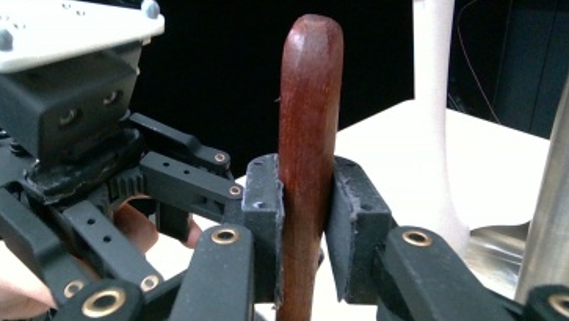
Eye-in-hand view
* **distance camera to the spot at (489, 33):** 1231 mm
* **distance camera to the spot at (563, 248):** 117 mm
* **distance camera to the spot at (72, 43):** 122 mm
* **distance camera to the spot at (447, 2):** 126 mm
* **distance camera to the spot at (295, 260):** 96 mm
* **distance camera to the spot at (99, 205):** 140 mm
